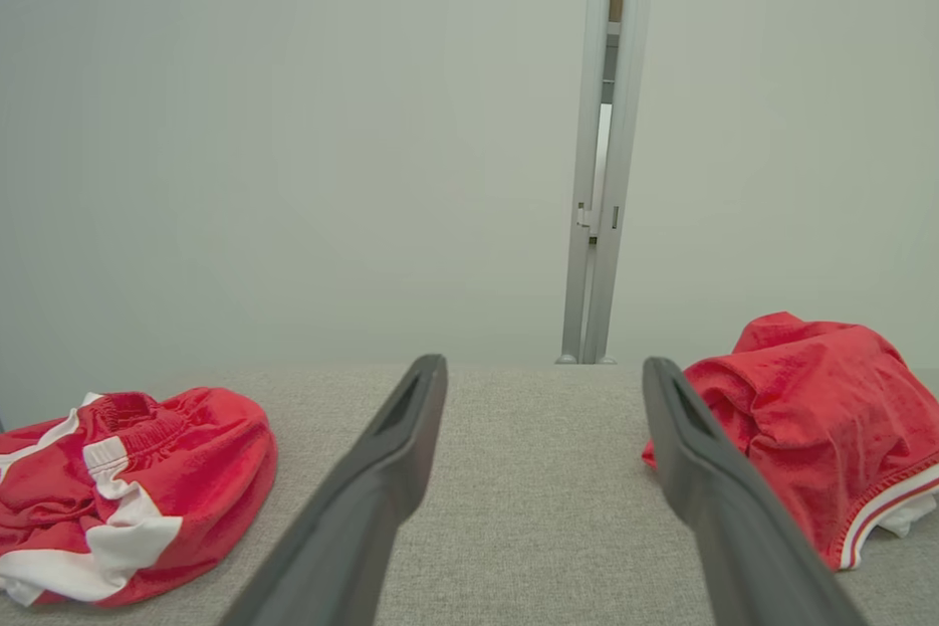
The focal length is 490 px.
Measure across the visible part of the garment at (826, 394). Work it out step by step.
Actual size ≈ 17.6 cm
Endpoints: (766, 316), (920, 516)
Size in pixels = √((920 - 766)² + (516 - 316)²) = 252 px
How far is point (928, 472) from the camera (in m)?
0.290
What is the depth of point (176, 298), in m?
0.771
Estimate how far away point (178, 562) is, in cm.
24.7
